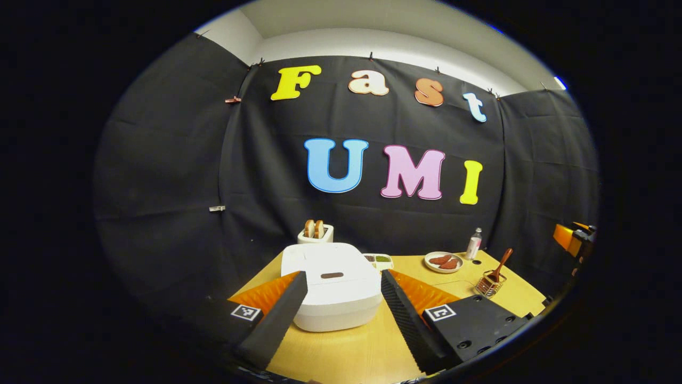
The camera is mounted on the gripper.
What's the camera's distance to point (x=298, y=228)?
The estimated depth of point (x=298, y=228) from the camera is 852 millimetres.
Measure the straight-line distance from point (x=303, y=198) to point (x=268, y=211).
The vector from point (x=303, y=198) to point (x=268, y=211) has a length of 218 millimetres.
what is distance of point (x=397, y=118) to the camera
Looking through the camera, point (x=397, y=118) is about 818 millimetres away.
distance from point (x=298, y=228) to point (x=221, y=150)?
In the real scene, point (x=298, y=228) and point (x=221, y=150) are separated by 674 millimetres, point to point.
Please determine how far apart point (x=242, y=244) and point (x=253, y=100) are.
The real-world distance between point (x=242, y=244) and point (x=253, y=100) is approximately 999 millimetres.
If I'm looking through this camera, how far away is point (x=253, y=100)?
Along the camera's viewing axis, point (x=253, y=100) is 794 millimetres out.
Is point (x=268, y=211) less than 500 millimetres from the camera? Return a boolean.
False
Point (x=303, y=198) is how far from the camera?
The camera depth at point (x=303, y=198) is 844 millimetres.
